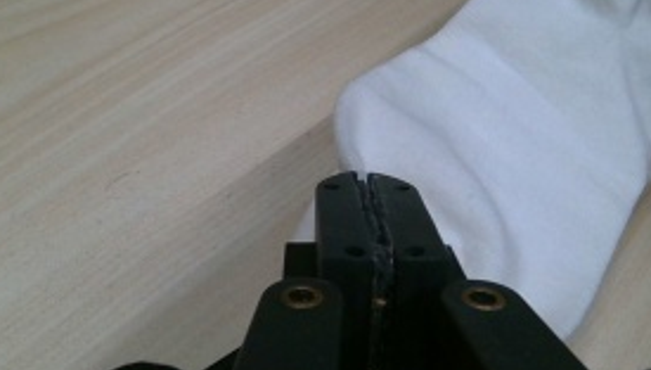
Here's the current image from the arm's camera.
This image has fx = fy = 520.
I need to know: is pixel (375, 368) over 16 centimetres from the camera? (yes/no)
no
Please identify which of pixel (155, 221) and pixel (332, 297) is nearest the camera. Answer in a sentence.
Between pixel (155, 221) and pixel (332, 297), the lens is nearest to pixel (332, 297).
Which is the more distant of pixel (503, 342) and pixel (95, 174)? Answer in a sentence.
Between pixel (503, 342) and pixel (95, 174), the one lying at greater depth is pixel (95, 174).
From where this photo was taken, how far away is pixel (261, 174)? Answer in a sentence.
From the lens, pixel (261, 174) is about 17.9 centimetres away.
